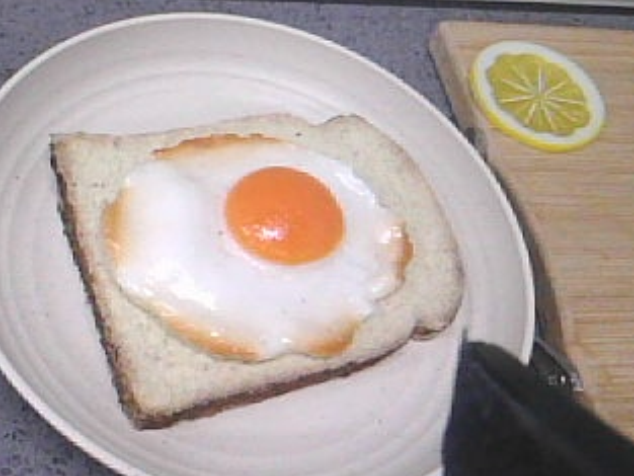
[INFO] greater camera distance (the surface at [547, 389], the surface at [596, 130]): the surface at [596, 130]
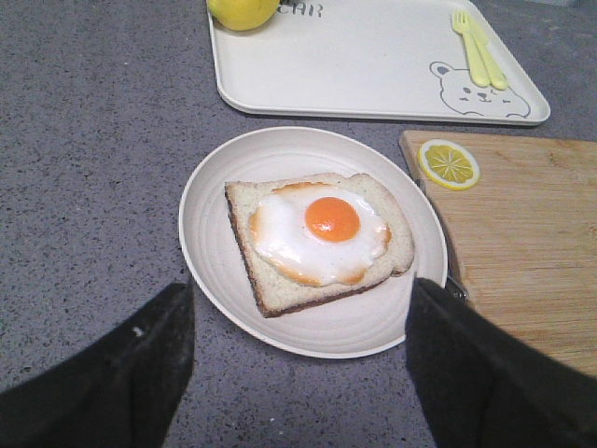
[INFO] greater camera distance (the surface at [437, 24], the surface at [359, 413]): the surface at [437, 24]
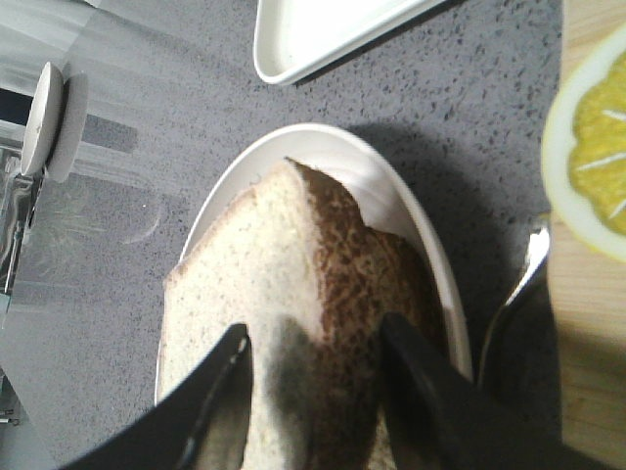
[INFO] greater camera distance (the surface at [283, 213], the surface at [403, 374]): the surface at [283, 213]
